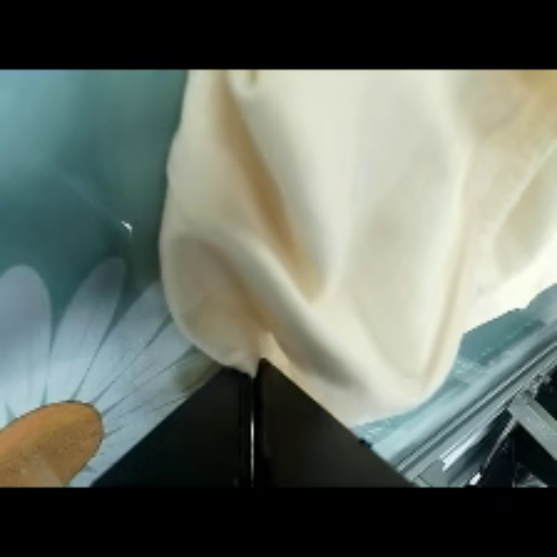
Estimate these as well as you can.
In this image, the depth of the spot at (172, 264) is roughly 6.0 in.
The depth of the spot at (458, 421) is 17.4 in.
The camera is separated from the spot at (103, 346) by 6.1 in.
